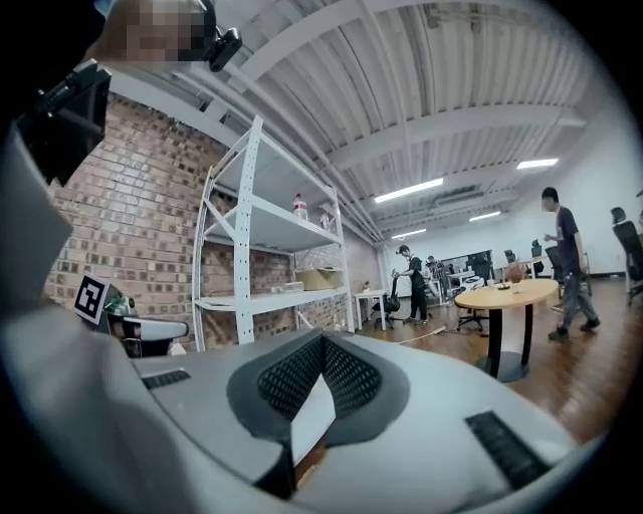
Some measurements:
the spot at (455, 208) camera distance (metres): 3.25
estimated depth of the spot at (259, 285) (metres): 1.25
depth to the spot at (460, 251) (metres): 4.06
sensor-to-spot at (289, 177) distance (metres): 1.07
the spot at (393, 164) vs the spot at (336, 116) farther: spot at (393, 164)
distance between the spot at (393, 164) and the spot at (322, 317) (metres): 2.80
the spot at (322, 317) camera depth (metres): 1.95
